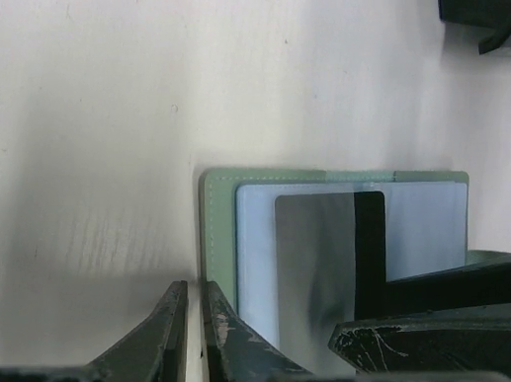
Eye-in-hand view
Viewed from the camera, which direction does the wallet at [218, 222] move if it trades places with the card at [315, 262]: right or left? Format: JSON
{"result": "right"}
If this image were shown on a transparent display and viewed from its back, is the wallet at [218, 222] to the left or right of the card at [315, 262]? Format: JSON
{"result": "right"}
